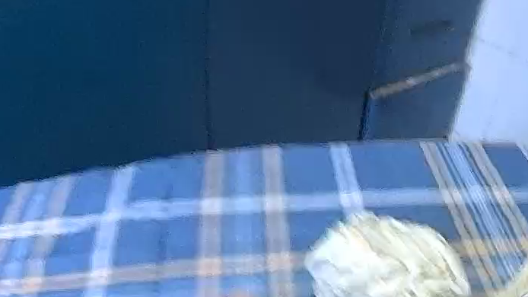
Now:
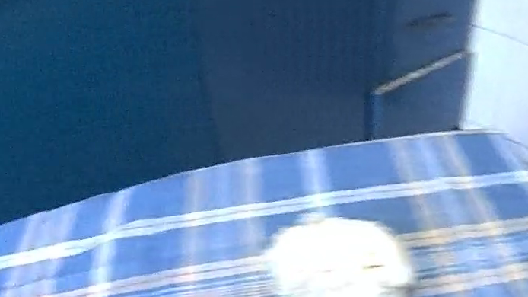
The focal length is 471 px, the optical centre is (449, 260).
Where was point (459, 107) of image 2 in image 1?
[449, 119]
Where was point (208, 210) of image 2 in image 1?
[226, 197]
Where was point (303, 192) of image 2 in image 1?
[331, 188]
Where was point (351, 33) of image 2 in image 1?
[357, 32]
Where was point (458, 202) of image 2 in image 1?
[495, 213]
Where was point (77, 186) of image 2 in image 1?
[63, 159]
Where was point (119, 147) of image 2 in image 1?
[112, 122]
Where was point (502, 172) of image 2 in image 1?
out of view
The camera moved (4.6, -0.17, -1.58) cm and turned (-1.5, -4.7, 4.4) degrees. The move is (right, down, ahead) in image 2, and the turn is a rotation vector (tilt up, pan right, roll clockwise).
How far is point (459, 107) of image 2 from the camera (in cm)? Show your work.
Match in image 1: (449, 119)
Lens distortion: too large to triangulate
Estimated depth ≈ 129.5 cm
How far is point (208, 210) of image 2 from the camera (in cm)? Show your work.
Match in image 1: (226, 197)
Lens distortion: too large to triangulate
Estimated depth ≈ 28.6 cm
